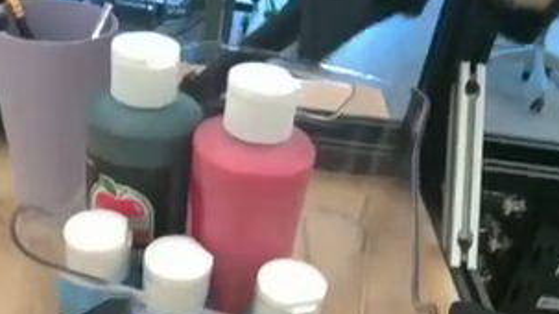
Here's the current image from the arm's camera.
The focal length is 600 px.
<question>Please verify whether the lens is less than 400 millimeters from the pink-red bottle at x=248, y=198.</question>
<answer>Yep</answer>
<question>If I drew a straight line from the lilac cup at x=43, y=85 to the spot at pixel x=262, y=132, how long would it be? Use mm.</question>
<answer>163 millimeters</answer>
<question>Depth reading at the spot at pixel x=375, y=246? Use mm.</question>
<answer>427 millimeters</answer>
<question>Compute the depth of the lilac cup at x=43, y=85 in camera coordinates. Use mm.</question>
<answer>329 millimeters</answer>
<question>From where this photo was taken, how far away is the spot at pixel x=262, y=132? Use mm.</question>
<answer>229 millimeters</answer>
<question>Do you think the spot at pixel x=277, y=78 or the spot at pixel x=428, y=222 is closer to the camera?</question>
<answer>The spot at pixel x=277, y=78</answer>
